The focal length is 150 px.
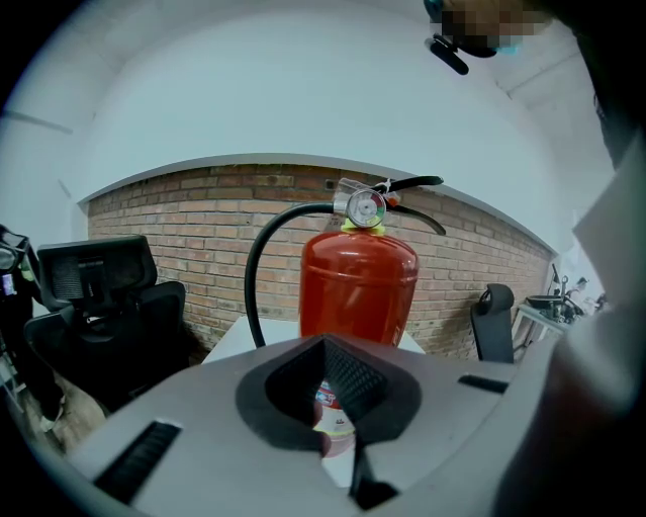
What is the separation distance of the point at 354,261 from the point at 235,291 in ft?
2.341

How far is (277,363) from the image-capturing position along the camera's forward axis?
6.8 cm

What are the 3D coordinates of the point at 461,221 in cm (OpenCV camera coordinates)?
(78.1, -21.3, 67.8)

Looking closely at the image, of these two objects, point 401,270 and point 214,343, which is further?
point 214,343

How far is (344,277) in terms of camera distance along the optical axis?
120 mm

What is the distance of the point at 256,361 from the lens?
2.68 inches

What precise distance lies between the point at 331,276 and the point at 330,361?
0.064 metres

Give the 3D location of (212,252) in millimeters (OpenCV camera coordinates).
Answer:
(-517, -29, 624)

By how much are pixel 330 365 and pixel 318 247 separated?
0.096m

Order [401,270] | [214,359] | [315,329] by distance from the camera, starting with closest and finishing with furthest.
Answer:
[401,270]
[315,329]
[214,359]

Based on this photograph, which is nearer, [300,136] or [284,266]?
[300,136]

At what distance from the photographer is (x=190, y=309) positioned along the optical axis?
0.655 m

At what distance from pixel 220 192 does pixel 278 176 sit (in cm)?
27.9

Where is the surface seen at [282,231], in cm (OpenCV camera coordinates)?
(-17.2, -11.7, 63.3)

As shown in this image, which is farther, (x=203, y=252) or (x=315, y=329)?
(x=203, y=252)

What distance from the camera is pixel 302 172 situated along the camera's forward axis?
23.62 inches

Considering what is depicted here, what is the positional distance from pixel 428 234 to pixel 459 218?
10.14 inches

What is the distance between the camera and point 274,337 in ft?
1.834

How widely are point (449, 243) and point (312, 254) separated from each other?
891mm

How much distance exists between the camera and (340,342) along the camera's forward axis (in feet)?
0.311

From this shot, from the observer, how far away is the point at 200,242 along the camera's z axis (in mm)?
613

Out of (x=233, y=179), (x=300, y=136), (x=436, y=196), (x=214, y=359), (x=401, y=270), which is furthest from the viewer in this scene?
(x=436, y=196)

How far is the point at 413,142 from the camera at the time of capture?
0.469 meters
